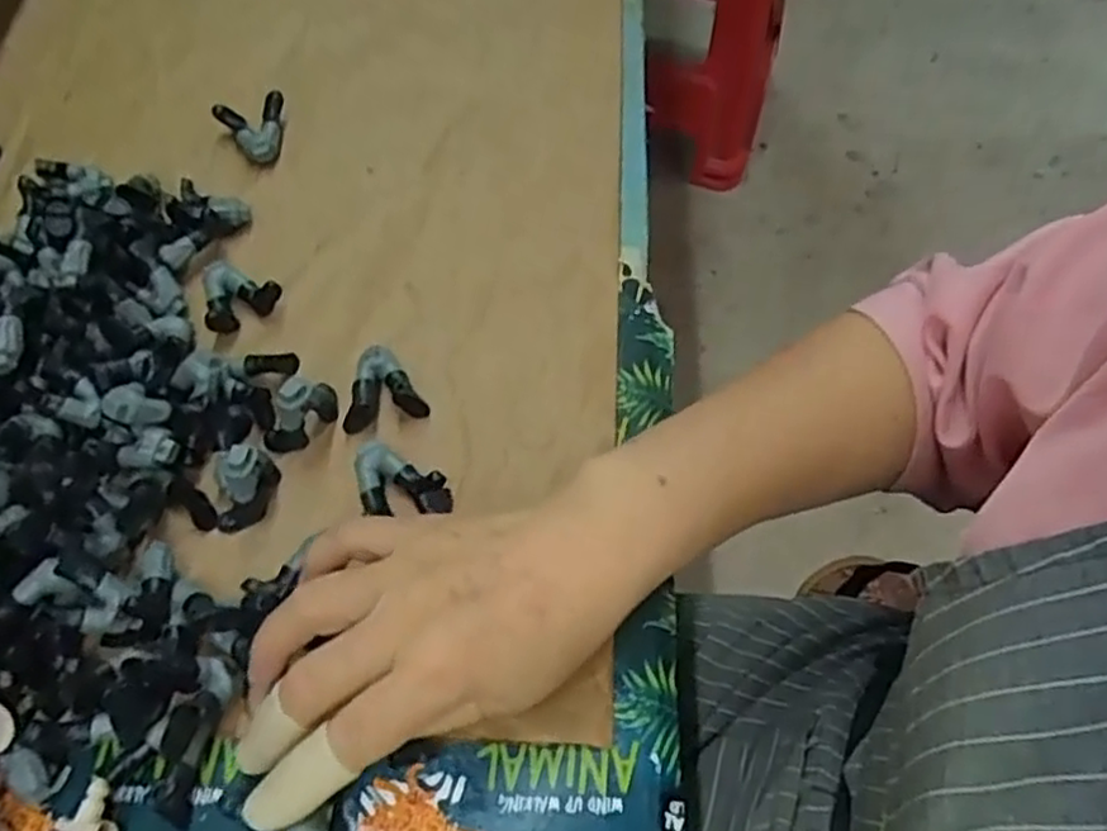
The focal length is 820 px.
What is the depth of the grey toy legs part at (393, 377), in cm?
38.1
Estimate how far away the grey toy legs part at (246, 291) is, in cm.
41.3
